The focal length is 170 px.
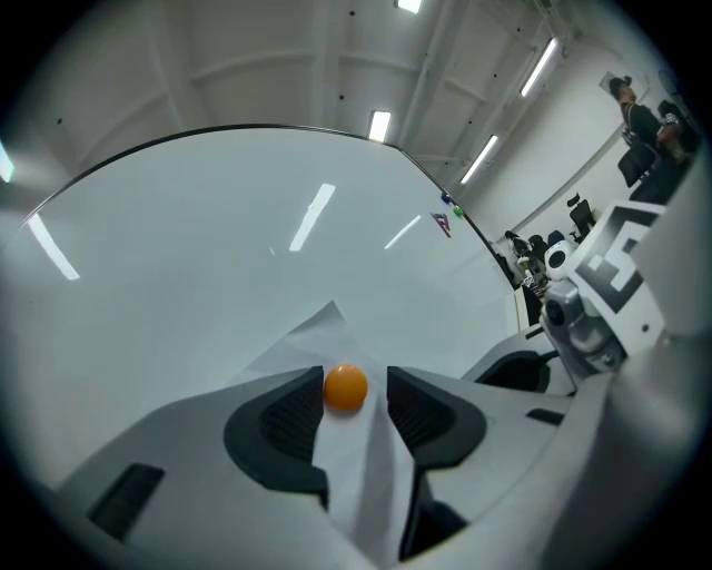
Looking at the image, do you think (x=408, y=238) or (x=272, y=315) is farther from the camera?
(x=408, y=238)

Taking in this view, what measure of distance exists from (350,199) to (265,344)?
7.63 inches

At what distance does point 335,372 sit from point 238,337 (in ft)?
0.226

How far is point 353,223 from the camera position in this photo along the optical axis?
187 millimetres

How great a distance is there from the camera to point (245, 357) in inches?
3.61

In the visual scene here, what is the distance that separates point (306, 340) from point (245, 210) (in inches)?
5.42

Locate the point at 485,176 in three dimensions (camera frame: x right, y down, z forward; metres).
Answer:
(3.418, -2.866, 3.345)

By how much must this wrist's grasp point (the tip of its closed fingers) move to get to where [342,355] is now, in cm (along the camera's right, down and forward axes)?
(-1.9, -0.1, 0.7)

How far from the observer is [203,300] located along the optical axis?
95 millimetres

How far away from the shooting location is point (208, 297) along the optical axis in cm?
9.7

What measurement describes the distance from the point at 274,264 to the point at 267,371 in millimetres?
81

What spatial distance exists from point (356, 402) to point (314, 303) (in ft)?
0.253

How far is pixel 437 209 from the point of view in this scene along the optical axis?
308mm

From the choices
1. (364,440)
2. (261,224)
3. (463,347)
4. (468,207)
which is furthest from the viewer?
(468,207)

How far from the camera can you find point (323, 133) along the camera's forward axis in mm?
305

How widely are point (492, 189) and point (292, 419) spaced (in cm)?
544.7

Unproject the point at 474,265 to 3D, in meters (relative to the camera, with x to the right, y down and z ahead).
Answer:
(0.210, -0.034, 0.263)

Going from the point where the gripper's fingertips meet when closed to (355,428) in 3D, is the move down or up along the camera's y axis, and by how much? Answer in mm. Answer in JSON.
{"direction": "down", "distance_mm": 46}

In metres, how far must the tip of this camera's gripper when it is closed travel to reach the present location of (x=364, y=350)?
0.015

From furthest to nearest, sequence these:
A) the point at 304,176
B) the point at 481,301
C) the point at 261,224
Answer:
the point at 481,301 → the point at 304,176 → the point at 261,224

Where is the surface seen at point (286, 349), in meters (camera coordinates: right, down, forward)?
(-0.047, 0.044, 0.105)

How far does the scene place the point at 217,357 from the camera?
0.276 ft

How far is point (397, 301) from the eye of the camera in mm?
159

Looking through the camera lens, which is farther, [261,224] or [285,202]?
[285,202]

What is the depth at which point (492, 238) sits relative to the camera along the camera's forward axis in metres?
3.605

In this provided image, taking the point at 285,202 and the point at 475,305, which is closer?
the point at 285,202

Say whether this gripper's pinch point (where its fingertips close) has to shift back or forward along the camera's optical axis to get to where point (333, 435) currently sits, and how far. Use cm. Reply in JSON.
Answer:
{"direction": "back", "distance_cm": 2.2}
